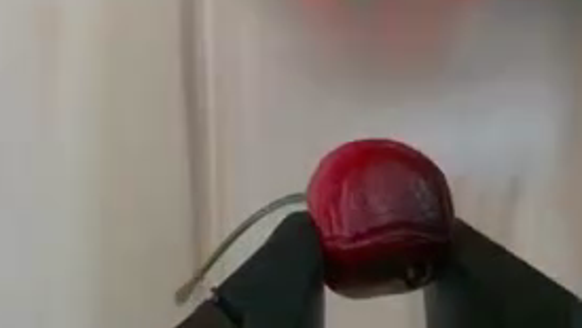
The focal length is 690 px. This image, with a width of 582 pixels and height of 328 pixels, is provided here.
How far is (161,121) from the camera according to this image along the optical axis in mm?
184

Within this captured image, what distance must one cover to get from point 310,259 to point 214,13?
112 mm

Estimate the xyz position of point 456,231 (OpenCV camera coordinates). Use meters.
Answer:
(0.024, 0.010, 0.098)

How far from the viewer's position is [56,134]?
186 mm

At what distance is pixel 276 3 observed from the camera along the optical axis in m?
0.183

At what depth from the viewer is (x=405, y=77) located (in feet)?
0.589

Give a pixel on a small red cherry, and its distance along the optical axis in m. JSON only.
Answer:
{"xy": [379, 212], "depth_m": 0.094}

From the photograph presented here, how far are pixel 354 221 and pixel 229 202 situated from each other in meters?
0.091

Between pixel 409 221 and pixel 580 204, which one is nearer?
pixel 409 221

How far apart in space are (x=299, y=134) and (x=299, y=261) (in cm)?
9.6

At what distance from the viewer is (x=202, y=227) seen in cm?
18.2

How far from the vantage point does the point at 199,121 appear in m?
0.183

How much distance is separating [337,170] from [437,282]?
0.021m

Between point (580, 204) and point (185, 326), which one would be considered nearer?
point (185, 326)

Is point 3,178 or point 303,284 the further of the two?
point 3,178

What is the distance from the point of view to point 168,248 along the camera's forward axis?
183 mm

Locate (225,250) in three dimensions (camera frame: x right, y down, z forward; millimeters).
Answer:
(-17, 22, 182)

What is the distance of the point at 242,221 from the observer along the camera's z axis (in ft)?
0.595
